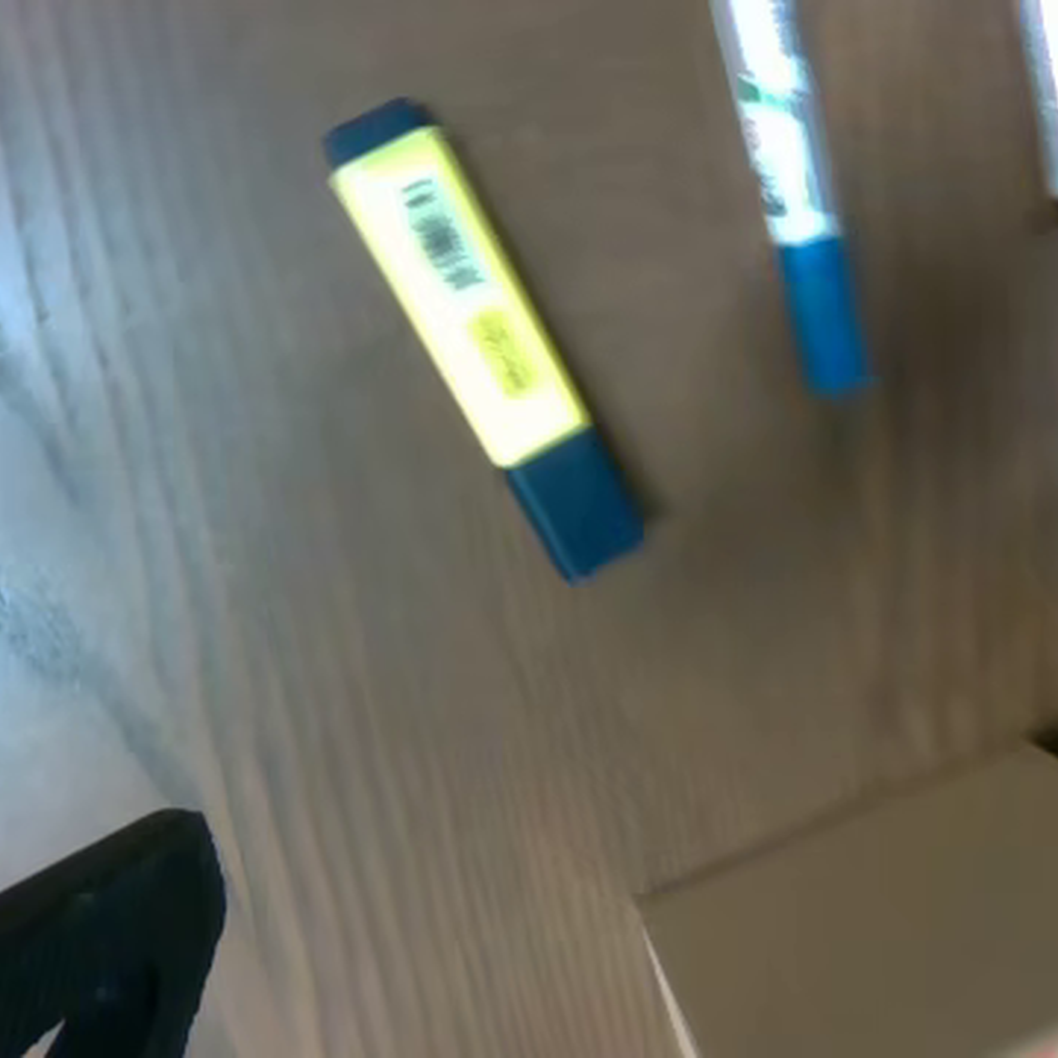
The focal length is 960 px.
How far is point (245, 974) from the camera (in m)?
0.248
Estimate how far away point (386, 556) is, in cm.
23.7
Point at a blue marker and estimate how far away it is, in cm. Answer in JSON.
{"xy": [777, 145], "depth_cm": 23.2}
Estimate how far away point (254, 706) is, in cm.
23.6
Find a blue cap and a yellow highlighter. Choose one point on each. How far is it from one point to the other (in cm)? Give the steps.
Blue cap: at (815, 268), depth ~ 23.9 cm
Yellow highlighter: at (398, 180), depth ~ 20.9 cm
Offset across the image ~ 9.7 cm
Depth offset = 23.9 - 20.9 = 3.0 cm
Total distance = sqrt(offset across the image**2 + depth offset**2) = sqrt(9.7**2 + 3.0**2) = 10.2 cm
